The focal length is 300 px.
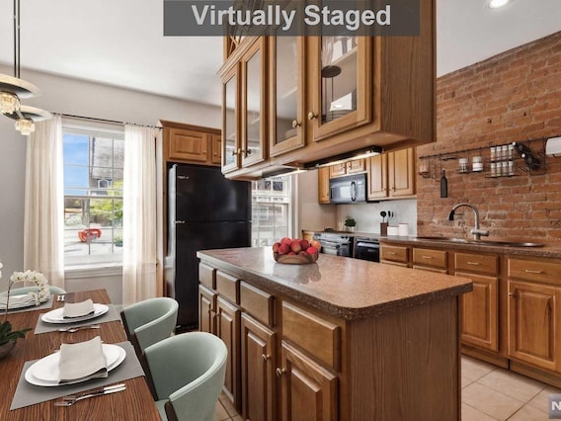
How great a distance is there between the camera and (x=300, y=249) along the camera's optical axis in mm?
1947

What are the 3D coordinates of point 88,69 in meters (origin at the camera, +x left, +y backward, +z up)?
(2.09, -3.40, 1.53)

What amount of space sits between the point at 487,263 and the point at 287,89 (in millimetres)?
2131

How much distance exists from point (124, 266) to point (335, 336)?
3.36 metres

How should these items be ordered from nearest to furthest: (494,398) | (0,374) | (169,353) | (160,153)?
(0,374) → (169,353) → (494,398) → (160,153)

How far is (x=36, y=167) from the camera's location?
3.35 m

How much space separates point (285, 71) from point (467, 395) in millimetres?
2499

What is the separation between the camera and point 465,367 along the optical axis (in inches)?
99.6

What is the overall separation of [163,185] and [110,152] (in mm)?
881

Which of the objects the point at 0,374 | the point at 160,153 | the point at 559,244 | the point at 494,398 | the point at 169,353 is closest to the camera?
the point at 0,374

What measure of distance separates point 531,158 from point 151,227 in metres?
4.05

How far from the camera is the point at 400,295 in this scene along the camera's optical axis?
1130 millimetres

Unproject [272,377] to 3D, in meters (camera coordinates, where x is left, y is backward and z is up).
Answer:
(0.04, -1.49, -0.81)

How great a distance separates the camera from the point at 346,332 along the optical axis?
1.03 meters

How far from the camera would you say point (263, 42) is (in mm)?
1854

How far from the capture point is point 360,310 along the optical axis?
997mm

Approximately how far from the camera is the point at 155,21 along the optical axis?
8.46 ft

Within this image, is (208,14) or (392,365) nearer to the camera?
(392,365)

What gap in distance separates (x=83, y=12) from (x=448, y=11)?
9.38 feet

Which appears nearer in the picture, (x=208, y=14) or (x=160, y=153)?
(x=208, y=14)

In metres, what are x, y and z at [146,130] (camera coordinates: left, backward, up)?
(1.68, -3.89, 1.00)

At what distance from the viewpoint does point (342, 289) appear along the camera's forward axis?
4.14 feet
